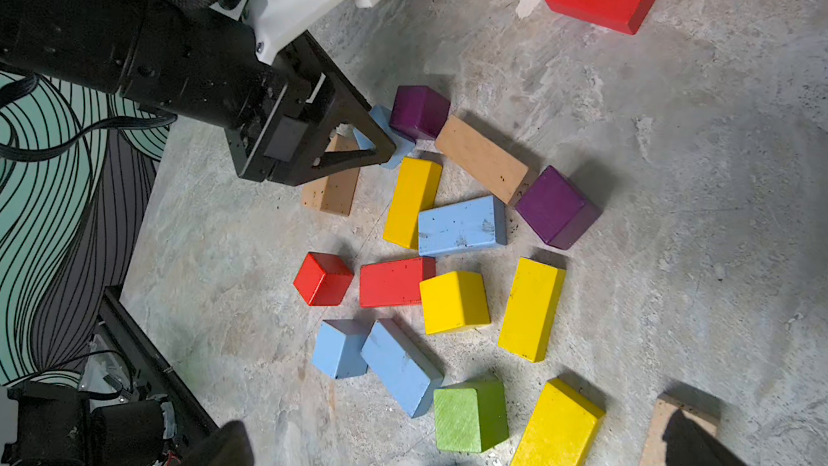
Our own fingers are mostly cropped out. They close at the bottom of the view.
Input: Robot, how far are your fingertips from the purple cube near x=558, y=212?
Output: 5.6 inches
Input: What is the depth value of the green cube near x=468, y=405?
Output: 8.9 inches
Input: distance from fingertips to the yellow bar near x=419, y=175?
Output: 8.4 inches
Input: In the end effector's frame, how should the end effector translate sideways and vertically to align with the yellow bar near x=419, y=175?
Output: left 0.9 inches / down 1.0 inches
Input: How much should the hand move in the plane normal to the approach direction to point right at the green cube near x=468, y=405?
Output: right 0.4 inches / down 4.1 inches
